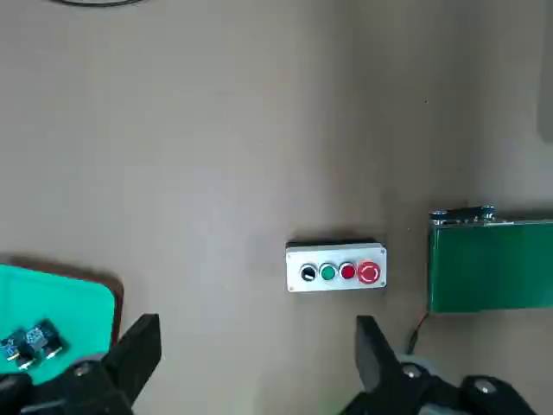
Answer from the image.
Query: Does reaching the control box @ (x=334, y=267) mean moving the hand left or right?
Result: Right
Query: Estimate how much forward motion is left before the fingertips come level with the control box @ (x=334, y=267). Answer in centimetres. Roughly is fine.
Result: 40 cm
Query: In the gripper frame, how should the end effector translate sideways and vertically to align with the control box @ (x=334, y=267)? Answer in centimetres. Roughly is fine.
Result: Right 10 cm, down 9 cm
